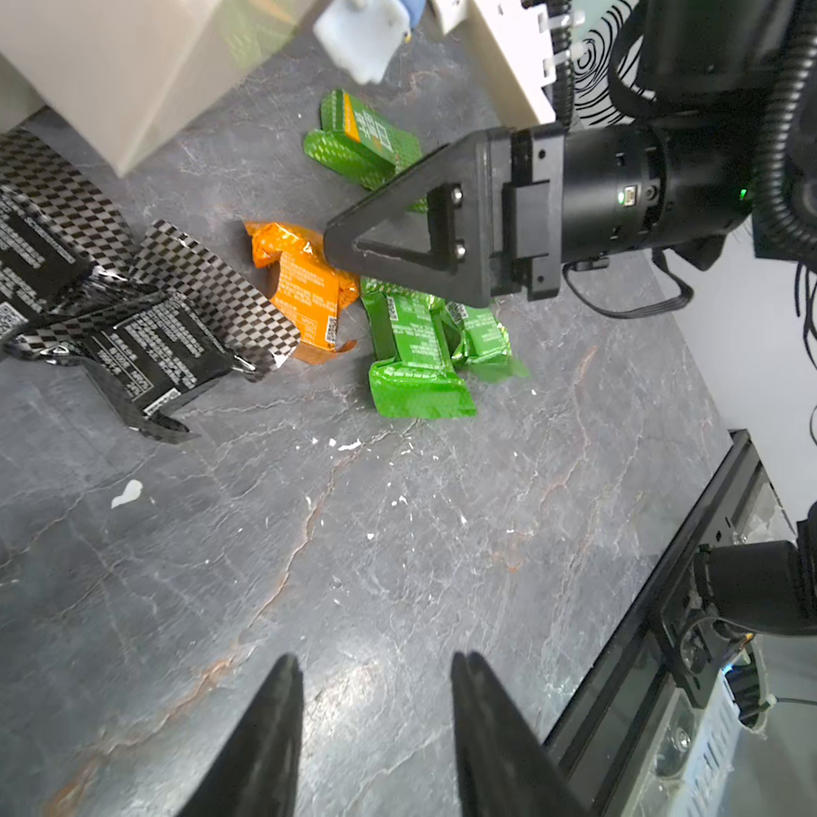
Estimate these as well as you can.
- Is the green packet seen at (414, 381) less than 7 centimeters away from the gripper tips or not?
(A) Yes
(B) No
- B
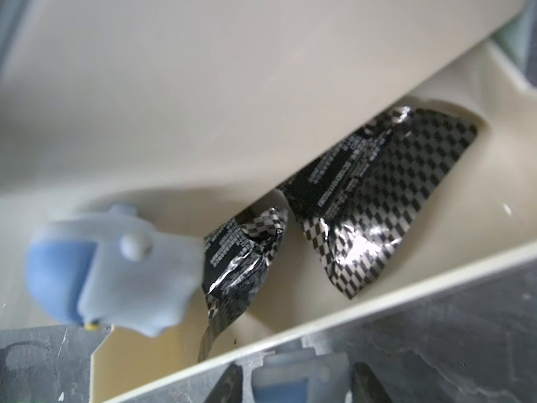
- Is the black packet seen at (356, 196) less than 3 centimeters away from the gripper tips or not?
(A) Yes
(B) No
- B
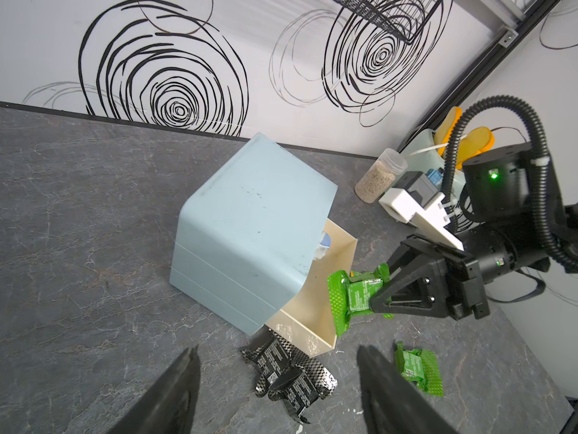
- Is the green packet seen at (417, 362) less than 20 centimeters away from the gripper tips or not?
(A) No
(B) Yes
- A
